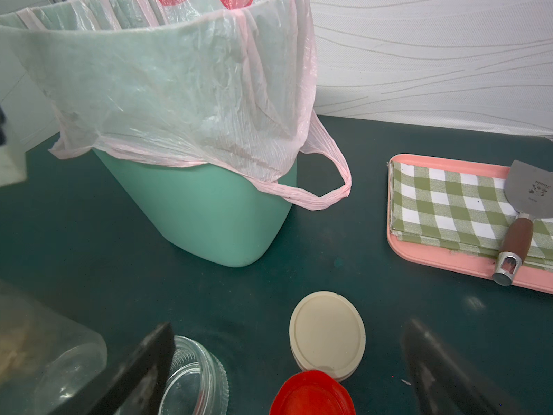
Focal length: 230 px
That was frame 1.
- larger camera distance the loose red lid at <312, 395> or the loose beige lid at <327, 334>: the loose beige lid
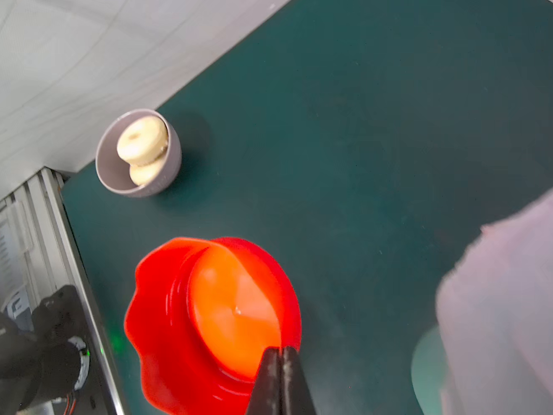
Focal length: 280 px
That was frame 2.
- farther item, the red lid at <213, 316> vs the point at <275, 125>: the point at <275, 125>
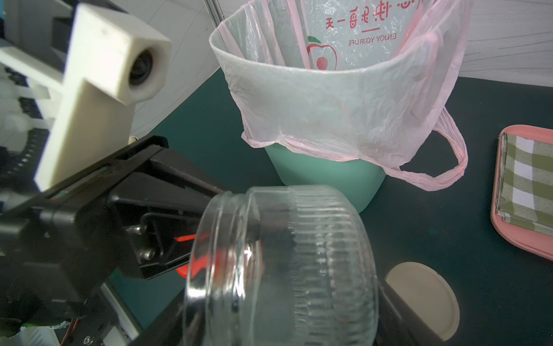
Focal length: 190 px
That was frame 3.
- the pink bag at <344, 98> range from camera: 5.4 inches
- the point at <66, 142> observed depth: 3.5 inches
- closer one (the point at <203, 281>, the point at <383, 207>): the point at <203, 281>
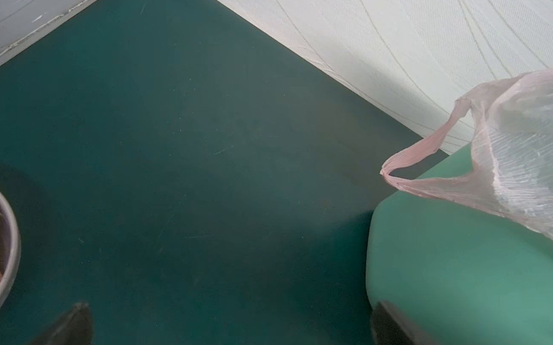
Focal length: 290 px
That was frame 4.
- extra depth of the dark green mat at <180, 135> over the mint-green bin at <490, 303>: 2.7 inches
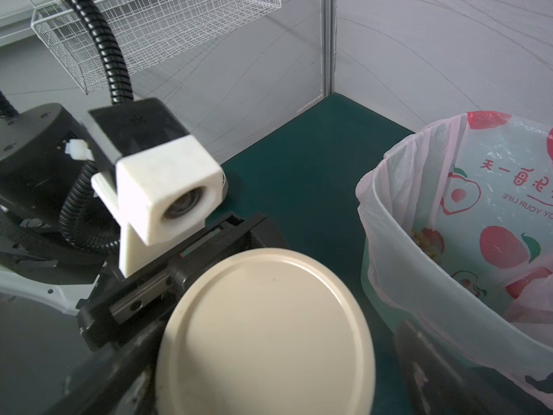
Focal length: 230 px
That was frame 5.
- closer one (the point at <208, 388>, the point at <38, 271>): the point at <208, 388>
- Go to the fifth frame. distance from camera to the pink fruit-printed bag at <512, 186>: 11.1 inches
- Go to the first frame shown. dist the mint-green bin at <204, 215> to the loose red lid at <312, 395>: 7.4 inches
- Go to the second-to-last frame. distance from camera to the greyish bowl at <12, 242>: 6.6 inches
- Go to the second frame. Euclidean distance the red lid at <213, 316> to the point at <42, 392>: 12.9 inches
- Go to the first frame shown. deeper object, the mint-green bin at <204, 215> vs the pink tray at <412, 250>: the pink tray
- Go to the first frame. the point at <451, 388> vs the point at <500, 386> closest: the point at <451, 388>
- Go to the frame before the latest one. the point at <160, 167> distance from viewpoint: 11.8 inches
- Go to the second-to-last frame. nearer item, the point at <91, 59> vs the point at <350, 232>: the point at <91, 59>
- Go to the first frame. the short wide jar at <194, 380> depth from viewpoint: 9.7 inches
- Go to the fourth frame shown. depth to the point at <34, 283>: 7.8 inches
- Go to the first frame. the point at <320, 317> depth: 10.2 inches
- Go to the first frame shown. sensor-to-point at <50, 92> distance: 6.4 inches
